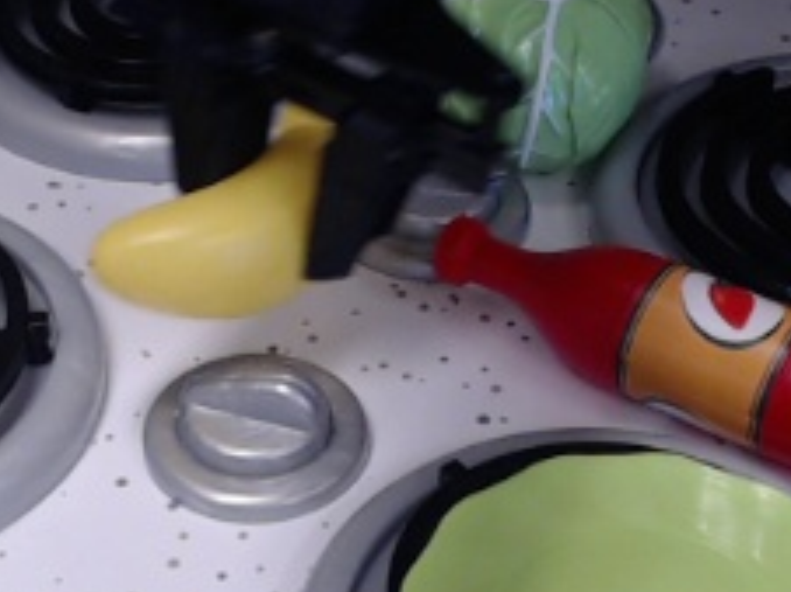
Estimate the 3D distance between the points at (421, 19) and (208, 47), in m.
0.048
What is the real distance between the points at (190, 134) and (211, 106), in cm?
0.8
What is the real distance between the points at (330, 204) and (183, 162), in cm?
3.9
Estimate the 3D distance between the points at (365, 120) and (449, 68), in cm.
2.2
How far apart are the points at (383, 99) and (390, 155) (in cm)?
1.2
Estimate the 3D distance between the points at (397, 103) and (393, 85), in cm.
0.4
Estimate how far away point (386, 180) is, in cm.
46.3
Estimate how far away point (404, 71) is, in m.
0.447
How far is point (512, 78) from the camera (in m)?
0.447
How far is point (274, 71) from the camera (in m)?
0.470
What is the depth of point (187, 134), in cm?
48.3
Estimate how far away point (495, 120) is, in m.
0.452
